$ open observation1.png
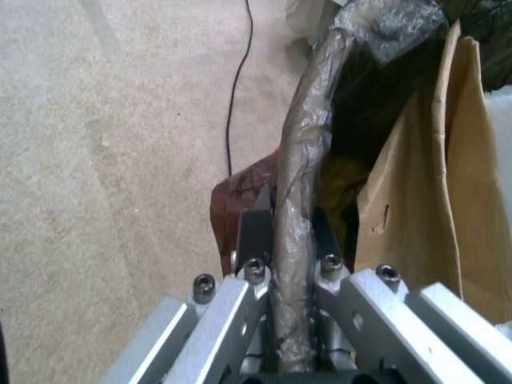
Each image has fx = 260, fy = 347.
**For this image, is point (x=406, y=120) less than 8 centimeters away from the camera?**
No

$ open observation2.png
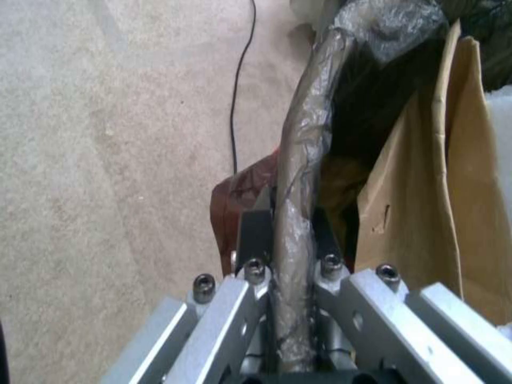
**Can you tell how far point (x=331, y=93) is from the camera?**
Approx. 12.3 centimeters

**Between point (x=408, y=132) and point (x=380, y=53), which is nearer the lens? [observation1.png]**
Point (x=380, y=53)

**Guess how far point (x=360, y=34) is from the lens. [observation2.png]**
Approx. 13.1 centimeters

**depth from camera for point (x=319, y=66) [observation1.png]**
Approx. 12.3 centimeters

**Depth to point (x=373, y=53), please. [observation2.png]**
Approx. 13.4 centimeters

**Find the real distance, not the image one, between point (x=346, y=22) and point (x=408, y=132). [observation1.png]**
Approx. 7.0 centimeters

